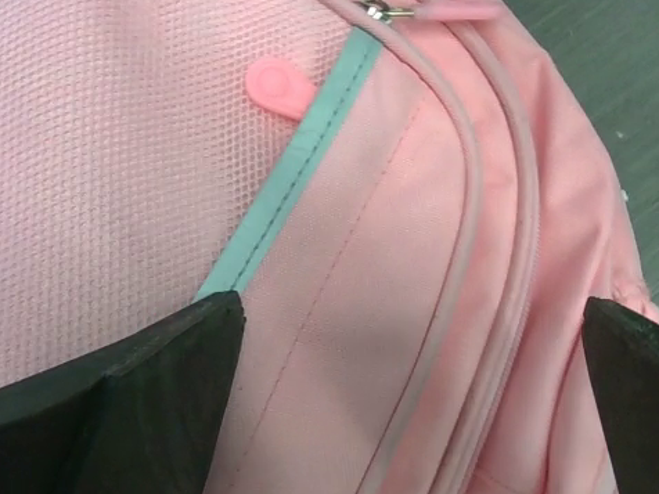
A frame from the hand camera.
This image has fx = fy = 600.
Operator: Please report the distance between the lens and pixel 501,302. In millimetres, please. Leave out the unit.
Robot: 165
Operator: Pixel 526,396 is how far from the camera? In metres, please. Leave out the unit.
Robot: 0.168
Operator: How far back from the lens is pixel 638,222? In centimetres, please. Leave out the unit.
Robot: 25.4
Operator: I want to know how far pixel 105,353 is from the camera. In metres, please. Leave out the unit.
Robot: 0.112
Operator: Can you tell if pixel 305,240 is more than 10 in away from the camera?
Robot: No
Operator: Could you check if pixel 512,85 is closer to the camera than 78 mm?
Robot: No
